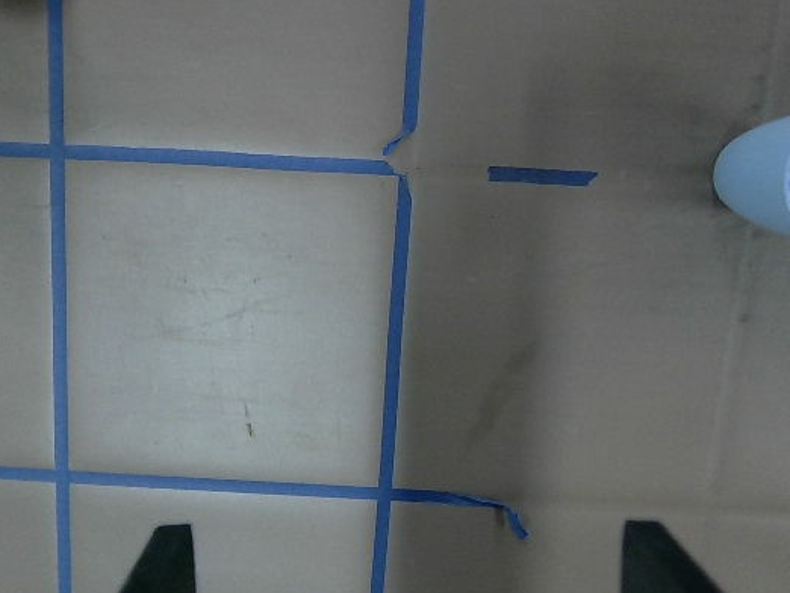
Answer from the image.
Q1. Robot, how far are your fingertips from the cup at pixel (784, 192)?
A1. 0.323 m

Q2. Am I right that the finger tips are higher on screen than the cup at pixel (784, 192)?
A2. no

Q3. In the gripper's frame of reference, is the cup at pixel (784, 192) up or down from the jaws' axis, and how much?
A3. up: 0.080 m

